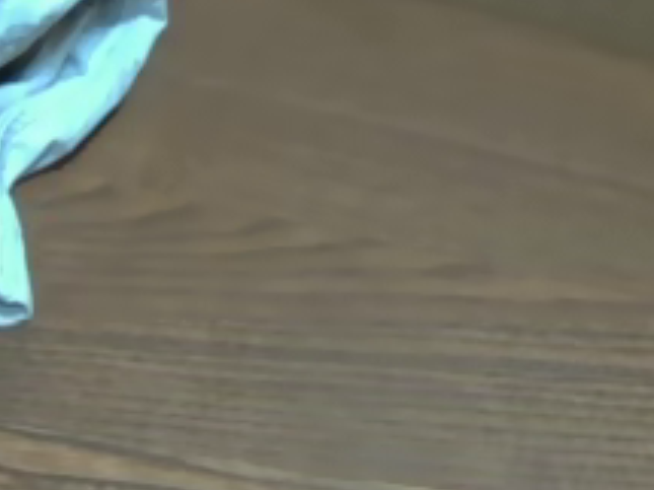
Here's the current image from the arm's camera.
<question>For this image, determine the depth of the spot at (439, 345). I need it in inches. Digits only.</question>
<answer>14</answer>
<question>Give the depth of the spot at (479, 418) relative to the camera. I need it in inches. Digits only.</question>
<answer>13</answer>
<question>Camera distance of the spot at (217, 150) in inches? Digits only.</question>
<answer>16</answer>
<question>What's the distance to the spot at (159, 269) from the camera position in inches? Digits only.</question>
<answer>14</answer>
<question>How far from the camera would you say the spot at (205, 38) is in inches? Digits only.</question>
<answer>19</answer>
